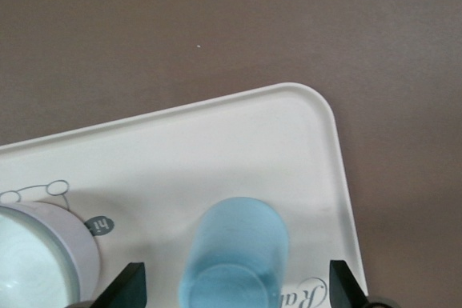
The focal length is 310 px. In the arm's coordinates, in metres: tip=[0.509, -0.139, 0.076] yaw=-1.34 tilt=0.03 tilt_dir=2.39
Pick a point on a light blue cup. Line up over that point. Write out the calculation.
Light blue cup: pixel (235, 268)
Spot straight below the gripper: (239, 267)
Offset right in the picture ≈ -0.001 m
Offset up in the picture ≈ 0.006 m
Picture right, in the arm's axes = (cos(yaw), sin(yaw)) = (cos(-1.34), sin(-1.34)) = (0.229, -0.973)
Picture up, in the arm's axes = (-sin(yaw), cos(yaw)) = (0.973, 0.229)
Move = offset right · picture right + offset up · picture up = -0.001 · (0.229, -0.973) + 0.006 · (0.973, 0.229) = (0.006, 0.002) m
New position = tip + move = (0.509, -0.139) + (0.006, 0.002) = (0.515, -0.137) m
Distance to move = √(0.006² + 0.002²) = 0.006 m
Lined up before the move (within 0.02 m)? 0.006 < 0.02, so yes
